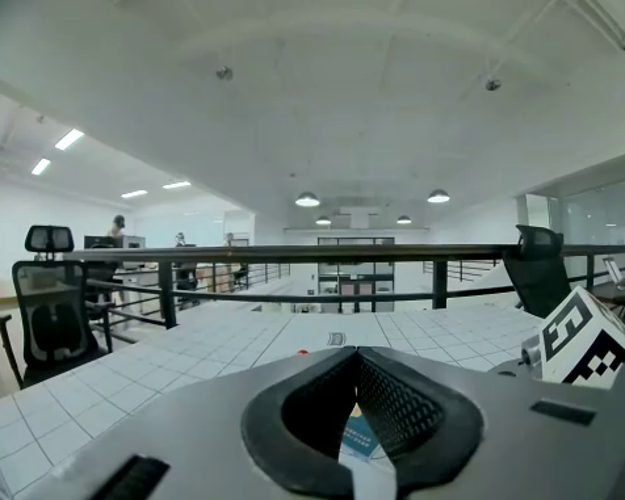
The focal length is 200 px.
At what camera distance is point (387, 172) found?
5.064 meters

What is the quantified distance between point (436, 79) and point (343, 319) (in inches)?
144.90

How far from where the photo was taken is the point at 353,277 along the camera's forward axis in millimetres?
8485

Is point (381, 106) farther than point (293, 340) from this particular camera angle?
Yes

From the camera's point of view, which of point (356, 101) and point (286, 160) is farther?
point (286, 160)

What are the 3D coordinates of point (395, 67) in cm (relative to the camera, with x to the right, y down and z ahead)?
(107.4, -271.2, 212.3)

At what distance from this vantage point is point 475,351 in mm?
321

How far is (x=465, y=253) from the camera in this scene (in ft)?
2.435

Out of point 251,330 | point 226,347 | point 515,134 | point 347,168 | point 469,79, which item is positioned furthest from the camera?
point 347,168

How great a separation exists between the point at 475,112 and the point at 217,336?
4.609 m

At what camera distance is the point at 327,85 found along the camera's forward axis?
264.5 centimetres

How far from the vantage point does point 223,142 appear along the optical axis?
3.420 m

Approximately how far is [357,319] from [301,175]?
5421 millimetres

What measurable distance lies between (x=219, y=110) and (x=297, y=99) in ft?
4.422

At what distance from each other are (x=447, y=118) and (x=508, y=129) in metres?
1.325

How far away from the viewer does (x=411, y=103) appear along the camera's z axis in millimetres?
2711

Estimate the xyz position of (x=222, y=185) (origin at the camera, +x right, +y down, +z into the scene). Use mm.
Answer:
(-1810, -1256, 3826)

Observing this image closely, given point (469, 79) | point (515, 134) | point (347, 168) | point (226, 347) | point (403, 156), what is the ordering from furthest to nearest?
point (347, 168), point (403, 156), point (515, 134), point (469, 79), point (226, 347)

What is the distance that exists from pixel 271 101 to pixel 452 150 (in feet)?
13.267

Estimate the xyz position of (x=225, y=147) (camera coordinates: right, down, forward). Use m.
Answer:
(-1.705, -1.905, 3.507)

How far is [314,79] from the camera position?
252.8cm

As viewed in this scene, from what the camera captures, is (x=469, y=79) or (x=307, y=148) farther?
(x=307, y=148)

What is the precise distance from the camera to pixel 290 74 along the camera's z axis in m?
2.441
